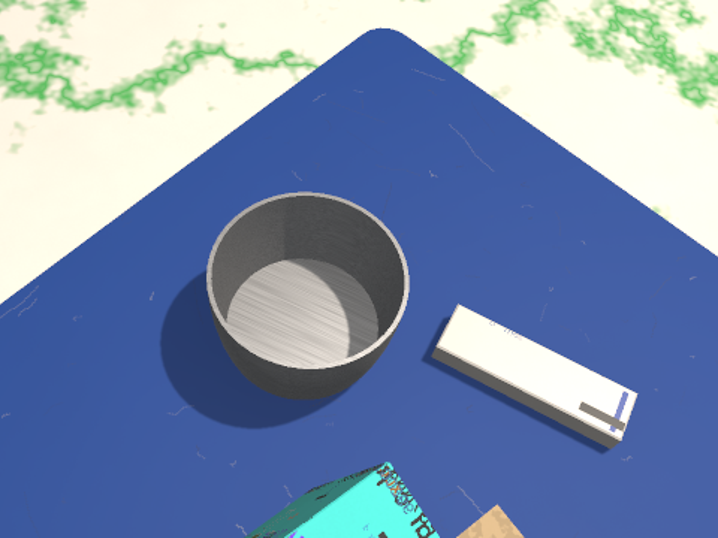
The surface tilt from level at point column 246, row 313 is 0°.
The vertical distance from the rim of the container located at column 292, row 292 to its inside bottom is 4.4 cm.
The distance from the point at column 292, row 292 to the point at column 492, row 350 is 9.2 cm.
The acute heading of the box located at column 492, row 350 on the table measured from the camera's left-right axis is 27°.
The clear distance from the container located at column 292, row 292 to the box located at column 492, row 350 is 2.1 cm.
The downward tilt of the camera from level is 59°.
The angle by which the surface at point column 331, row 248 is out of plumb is 10°.
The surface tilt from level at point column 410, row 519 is 14°.
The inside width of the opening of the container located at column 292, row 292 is 7.6 cm.
